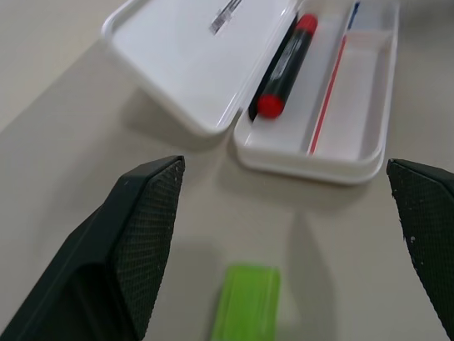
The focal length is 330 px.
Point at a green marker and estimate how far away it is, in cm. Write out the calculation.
Position in the image: (246, 305)
Edges: (217, 304), (278, 309)
Span in pixels = sqrt((278 - 217)^2 + (309 - 304)^2) = 61 px
Physical span ≈ 2.6 cm
Distance = focal length * physical span / span in pixels = 330 * 2.6 / 61 = 14.1 cm
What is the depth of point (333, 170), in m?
0.180
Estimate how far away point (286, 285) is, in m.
0.147
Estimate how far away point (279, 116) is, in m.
0.232
